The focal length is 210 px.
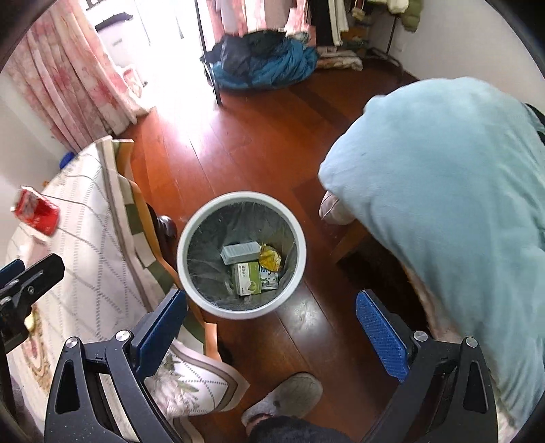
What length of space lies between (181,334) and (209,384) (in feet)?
0.48

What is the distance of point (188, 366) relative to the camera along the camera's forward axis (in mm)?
283

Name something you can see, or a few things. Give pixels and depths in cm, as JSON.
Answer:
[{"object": "grey box", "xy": [240, 252], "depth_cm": 53.5}, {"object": "green box", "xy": [246, 278], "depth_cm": 53.1}, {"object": "wooden floor", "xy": [258, 146], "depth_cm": 81.6}, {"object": "blue blanket", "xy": [442, 204], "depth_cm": 13.1}, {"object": "bin", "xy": [191, 238], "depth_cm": 40.7}, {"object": "yellow wrapper", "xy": [270, 257], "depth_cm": 54.3}]

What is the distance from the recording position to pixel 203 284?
40.6 centimetres

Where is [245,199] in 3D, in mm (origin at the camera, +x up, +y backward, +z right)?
(65, -423, -52)

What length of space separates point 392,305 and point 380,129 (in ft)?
1.91

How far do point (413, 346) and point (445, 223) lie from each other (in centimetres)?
12.6

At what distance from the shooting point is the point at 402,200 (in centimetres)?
16.2

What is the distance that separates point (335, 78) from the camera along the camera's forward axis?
3.364ft

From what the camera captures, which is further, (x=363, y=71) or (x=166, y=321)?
(x=363, y=71)

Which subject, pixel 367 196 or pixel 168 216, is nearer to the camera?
pixel 367 196

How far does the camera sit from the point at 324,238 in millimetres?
658

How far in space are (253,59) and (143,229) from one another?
92.2 centimetres

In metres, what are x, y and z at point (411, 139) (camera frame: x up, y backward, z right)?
(0.088, -0.153, 0.134)

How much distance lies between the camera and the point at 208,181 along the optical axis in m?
0.77

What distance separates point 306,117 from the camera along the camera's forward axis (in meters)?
0.87

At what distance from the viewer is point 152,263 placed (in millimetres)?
418

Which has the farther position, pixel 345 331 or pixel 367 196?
pixel 345 331
